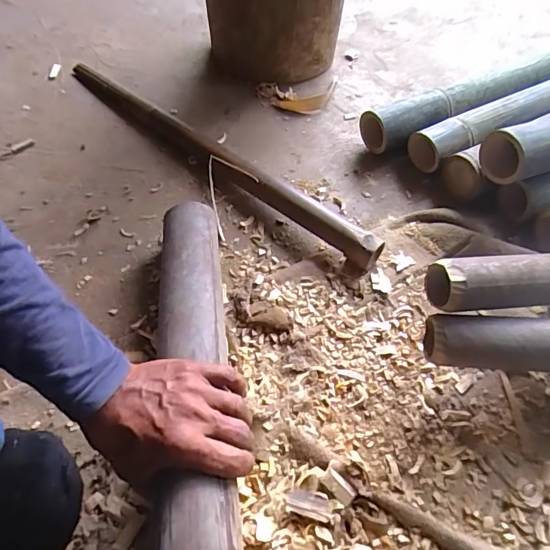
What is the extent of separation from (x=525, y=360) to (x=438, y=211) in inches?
10.80

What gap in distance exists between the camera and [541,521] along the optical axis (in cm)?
45.3

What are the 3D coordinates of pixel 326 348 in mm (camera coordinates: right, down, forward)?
(65, 89, 554)

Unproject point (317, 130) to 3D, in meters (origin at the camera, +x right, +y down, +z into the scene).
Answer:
(0.077, -0.257, 0.765)

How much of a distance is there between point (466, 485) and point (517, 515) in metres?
0.052

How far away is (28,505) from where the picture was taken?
45.2 cm

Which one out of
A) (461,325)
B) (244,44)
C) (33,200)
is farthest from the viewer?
(244,44)

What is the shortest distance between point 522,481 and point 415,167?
460 mm

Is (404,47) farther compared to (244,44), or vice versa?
(404,47)

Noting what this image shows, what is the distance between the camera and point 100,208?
659 mm

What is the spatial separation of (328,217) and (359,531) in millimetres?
359

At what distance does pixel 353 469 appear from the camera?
0.468 metres

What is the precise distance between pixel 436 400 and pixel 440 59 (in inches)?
28.43

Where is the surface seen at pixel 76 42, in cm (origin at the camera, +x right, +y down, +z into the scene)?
(-39.1, -46.3, 87.1)

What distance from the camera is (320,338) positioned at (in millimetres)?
560

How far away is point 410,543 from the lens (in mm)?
446

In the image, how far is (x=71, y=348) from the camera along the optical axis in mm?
382

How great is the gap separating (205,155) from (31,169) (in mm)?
269

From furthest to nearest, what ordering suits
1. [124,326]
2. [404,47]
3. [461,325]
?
[404,47], [124,326], [461,325]

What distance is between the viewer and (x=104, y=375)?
1.285 feet

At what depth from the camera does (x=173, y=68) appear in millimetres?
838

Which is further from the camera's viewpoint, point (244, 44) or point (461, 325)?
point (244, 44)

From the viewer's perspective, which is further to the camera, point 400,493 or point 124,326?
point 124,326
